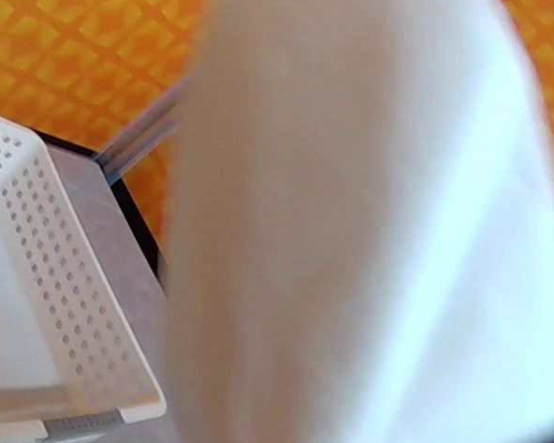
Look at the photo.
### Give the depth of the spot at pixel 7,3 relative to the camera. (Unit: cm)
~57.6 cm

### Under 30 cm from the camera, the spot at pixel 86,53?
no

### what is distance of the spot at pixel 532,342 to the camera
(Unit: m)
~0.093 m

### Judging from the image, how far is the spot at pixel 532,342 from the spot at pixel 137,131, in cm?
~83.7 cm

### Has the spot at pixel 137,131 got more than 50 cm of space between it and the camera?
yes

